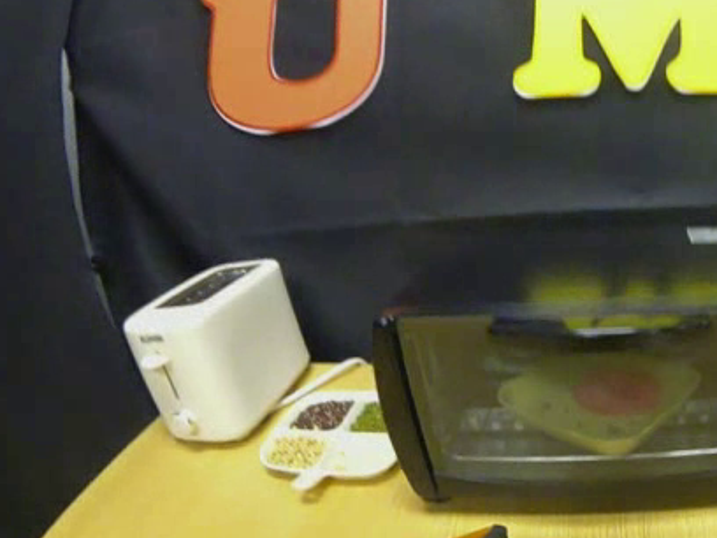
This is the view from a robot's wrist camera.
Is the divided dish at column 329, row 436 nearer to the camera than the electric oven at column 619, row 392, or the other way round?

electric oven

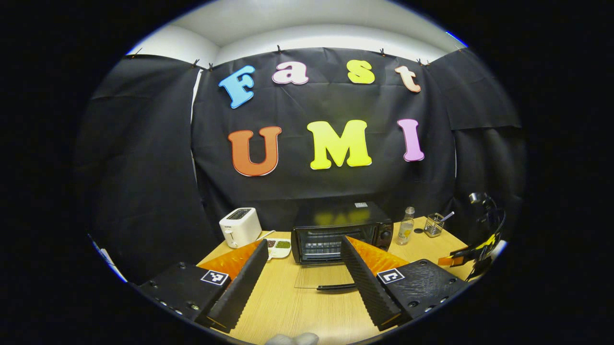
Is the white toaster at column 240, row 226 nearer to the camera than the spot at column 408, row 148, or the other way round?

white toaster at column 240, row 226

